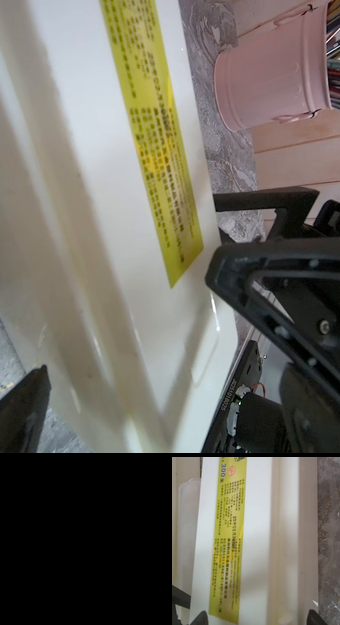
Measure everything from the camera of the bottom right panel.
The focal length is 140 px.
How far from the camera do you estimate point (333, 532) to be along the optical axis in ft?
0.49

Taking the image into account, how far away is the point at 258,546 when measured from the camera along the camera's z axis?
9.8 cm

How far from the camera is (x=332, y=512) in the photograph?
152 millimetres

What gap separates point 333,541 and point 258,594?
10.2 centimetres

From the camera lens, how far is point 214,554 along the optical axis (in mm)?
117

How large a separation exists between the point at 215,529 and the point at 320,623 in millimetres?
94

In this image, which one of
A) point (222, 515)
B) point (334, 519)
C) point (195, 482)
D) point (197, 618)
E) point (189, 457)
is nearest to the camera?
point (197, 618)

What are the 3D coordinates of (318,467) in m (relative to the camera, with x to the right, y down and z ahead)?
(0.073, -0.081, 0.166)

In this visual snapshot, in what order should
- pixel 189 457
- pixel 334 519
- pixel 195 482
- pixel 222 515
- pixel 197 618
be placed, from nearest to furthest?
1. pixel 197 618
2. pixel 222 515
3. pixel 334 519
4. pixel 195 482
5. pixel 189 457

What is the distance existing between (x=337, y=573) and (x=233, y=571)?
0.11 meters

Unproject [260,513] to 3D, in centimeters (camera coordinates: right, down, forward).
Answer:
(0.3, -1.8, 9.9)

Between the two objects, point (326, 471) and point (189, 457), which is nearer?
point (326, 471)

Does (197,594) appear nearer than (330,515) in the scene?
Yes

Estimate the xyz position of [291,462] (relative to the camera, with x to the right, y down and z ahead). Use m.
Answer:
(0.025, -0.051, 0.099)

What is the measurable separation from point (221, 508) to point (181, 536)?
0.15m

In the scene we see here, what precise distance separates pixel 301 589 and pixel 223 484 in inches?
3.83

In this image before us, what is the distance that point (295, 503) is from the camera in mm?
97

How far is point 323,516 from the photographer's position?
15.8 cm

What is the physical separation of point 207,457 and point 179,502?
14.4cm

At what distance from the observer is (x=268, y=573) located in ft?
0.30

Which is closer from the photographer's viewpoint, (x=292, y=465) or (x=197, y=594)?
(x=292, y=465)

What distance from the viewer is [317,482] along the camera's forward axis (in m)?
0.17

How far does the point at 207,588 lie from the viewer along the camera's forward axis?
0.385 feet
